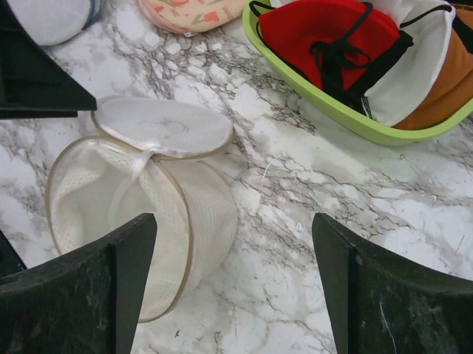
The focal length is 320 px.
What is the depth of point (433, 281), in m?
0.07
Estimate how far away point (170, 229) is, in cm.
29.2
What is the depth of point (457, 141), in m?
0.37
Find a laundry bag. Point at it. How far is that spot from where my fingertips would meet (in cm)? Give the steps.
Where the fingertips would meet: at (232, 218), depth ~ 14.9 cm
Laundry bag: at (114, 181), depth ~ 31.4 cm
Ahead = object depth - fingertip depth = 31.4 - 14.9 = 16.5 cm
Right of the fingertips ~ -12.3 cm
Down from the fingertips ~ -1.7 cm
Straight-line distance = sqrt(ahead**2 + right**2 + down**2) = sqrt(16.5**2 + (-12.3)**2 + (-1.7)**2) = 20.7 cm
